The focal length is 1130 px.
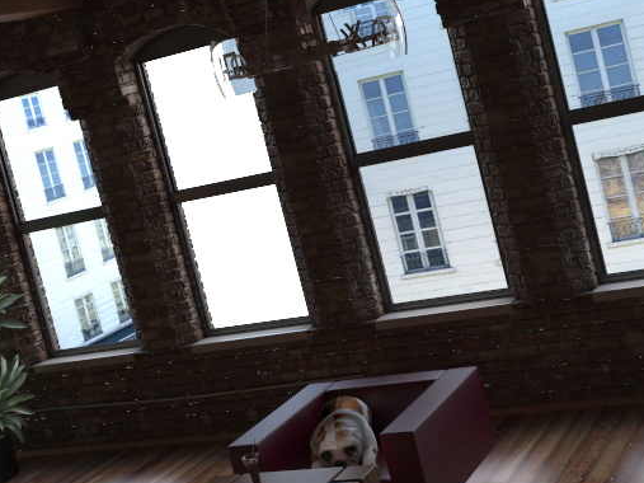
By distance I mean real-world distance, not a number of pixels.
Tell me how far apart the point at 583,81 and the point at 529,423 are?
2.05 meters

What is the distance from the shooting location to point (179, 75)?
25.6 ft

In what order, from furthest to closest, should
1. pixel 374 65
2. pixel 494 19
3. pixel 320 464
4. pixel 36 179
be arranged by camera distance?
pixel 36 179, pixel 374 65, pixel 494 19, pixel 320 464

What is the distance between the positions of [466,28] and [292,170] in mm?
1541

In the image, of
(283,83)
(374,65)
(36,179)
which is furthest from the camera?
(36,179)

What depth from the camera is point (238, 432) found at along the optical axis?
26.5 feet

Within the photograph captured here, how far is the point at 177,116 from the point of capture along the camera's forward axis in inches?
310

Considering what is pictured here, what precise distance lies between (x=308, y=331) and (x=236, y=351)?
60cm

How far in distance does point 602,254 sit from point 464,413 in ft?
4.75

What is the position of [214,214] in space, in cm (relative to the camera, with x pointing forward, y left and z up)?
(792, 74, 20)

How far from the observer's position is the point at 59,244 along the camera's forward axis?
28.4 feet

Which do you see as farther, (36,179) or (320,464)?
(36,179)

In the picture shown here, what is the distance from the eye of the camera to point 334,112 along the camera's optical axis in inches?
284

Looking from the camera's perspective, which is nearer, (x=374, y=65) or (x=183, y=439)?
(x=374, y=65)

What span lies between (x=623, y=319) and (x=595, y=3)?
185cm

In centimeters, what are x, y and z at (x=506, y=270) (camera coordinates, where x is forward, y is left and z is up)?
(694, -114, -18)

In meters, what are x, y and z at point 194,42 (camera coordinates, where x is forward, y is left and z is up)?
(7.62, 0.86, 1.34)

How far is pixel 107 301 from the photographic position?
28.1ft

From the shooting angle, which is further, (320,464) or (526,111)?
(526,111)

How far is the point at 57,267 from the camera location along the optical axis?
872 centimetres

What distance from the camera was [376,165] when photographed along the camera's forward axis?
7209mm

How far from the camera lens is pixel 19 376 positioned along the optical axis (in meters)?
8.58

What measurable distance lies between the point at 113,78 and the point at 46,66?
58cm
